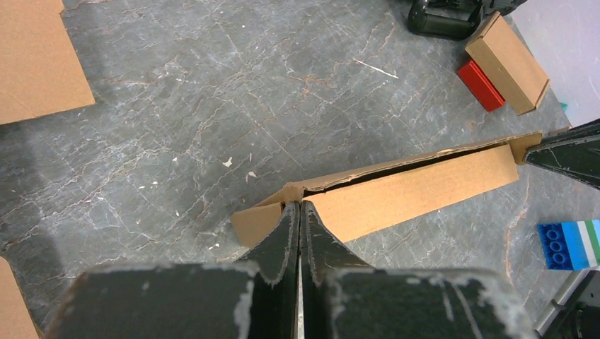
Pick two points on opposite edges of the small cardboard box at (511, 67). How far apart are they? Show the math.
True size ≈ 13.6 cm
Edges: (480, 29), (539, 103)
Size in the image = sqrt((539 - 480)^2 + (103 - 29)^2) = 95 px
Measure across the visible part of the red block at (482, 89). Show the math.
True size ≈ 8.2 cm
Edges: (464, 65), (497, 108)
Size in the image = sqrt((497 - 464)^2 + (108 - 65)^2) = 54 px
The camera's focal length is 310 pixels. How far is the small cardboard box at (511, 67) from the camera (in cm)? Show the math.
Distance from the camera = focal length * true size / size in the image = 310 * 13.6 / 95 = 44.4 cm
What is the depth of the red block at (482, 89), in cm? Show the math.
Distance from the camera = focal length * true size / size in the image = 310 * 8.2 / 54 = 47.1 cm
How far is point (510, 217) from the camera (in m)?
0.427
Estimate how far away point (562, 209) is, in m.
0.480
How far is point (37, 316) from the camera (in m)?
0.210
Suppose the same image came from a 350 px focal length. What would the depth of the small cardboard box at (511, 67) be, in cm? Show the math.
Distance from the camera = focal length * true size / size in the image = 350 * 13.6 / 95 = 50.1 cm
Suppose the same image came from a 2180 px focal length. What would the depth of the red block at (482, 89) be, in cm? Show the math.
Distance from the camera = focal length * true size / size in the image = 2180 * 8.2 / 54 = 331.0 cm
